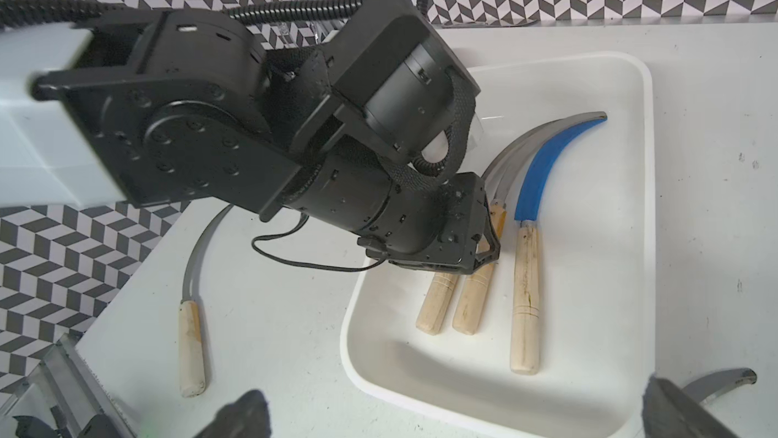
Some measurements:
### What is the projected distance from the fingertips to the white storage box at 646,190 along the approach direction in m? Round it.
0.20 metres

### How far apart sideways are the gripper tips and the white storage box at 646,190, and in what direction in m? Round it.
Right 0.17 metres

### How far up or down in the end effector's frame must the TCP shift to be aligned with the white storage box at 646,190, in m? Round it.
Down 0.04 metres

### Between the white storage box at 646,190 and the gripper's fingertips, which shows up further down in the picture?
The gripper's fingertips

